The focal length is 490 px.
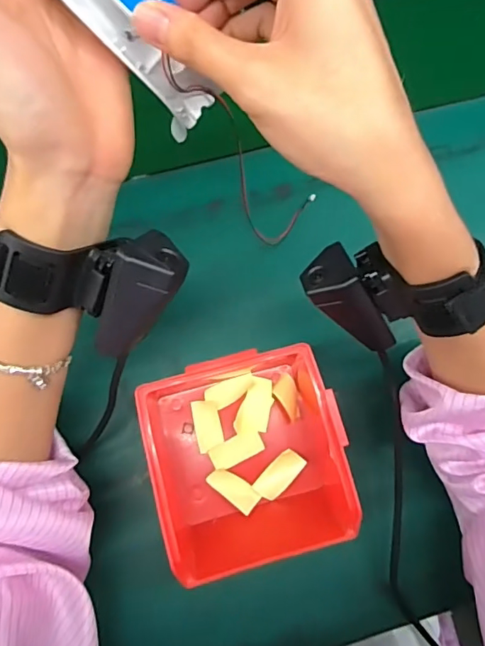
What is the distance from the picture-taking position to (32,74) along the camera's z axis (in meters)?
0.188

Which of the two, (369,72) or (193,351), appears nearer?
(369,72)

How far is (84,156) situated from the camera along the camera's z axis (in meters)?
0.214

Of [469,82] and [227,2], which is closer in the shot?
[227,2]

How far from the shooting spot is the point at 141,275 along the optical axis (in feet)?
0.779

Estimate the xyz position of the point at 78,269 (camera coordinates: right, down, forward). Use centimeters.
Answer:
(-8.2, -2.7, 24.7)

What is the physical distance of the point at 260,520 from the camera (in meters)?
0.362

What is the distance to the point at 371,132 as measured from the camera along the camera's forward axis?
186 millimetres

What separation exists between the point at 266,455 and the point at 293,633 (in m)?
0.128

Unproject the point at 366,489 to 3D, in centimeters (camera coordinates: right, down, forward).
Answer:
(9.6, 12.9, 38.1)

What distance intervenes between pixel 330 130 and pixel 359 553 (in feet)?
1.023

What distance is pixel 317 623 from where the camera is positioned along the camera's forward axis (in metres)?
0.362

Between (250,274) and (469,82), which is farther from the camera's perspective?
(469,82)

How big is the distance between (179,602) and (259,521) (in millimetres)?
82

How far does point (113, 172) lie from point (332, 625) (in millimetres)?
344

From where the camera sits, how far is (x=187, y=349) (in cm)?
39.7

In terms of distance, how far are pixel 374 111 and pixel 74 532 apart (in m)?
0.274

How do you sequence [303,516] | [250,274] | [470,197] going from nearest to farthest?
[303,516], [250,274], [470,197]

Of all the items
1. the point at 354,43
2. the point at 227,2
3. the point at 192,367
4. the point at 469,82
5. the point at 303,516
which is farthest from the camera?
the point at 469,82

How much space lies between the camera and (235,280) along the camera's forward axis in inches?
15.85

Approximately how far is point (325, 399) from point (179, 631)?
0.199m

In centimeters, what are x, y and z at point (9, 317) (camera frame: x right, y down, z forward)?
(-11.7, -0.3, 24.9)

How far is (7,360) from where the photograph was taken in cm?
25.5
